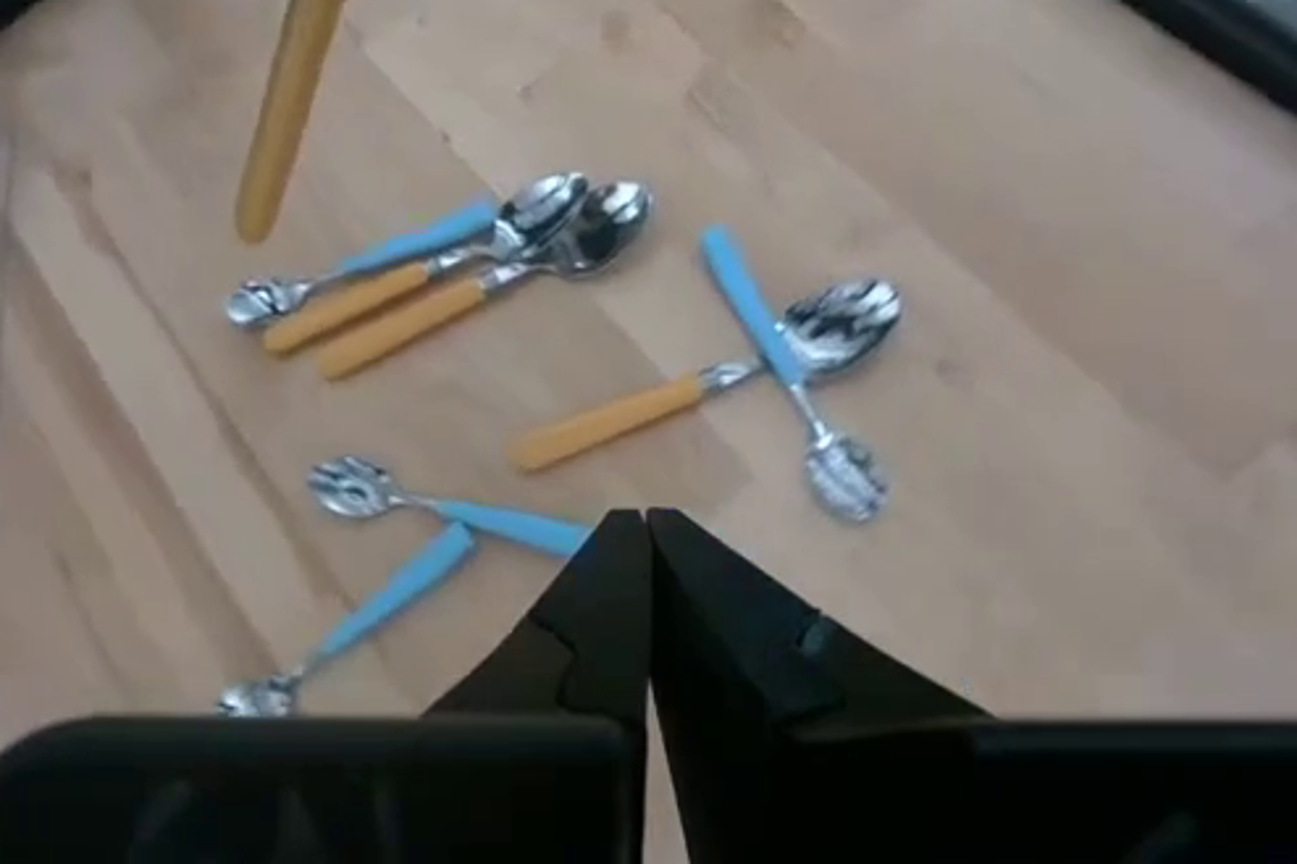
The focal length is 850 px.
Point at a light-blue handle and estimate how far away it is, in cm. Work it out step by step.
Location: (725, 261)
Opposite edges: (708, 229), (792, 383)
Apparent span = sqrt((792 - 708)^2 + (383 - 229)^2) = 175 px
True span ≈ 8.7 cm
Distance from the camera = focal length * true span / apparent span = 850 * 8.7 / 175 = 42.3 cm
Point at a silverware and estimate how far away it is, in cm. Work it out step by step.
Location: (849, 481)
Opposite edges: (709, 233), (867, 517)
Apparent span = sqrt((867 - 709)^2 + (517 - 233)^2) = 325 px
True span ≈ 15.4 cm
Distance from the camera = focal length * true span / apparent span = 850 * 15.4 / 325 = 40.3 cm
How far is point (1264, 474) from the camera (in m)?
0.350
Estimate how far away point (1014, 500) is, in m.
0.366
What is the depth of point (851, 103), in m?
0.436
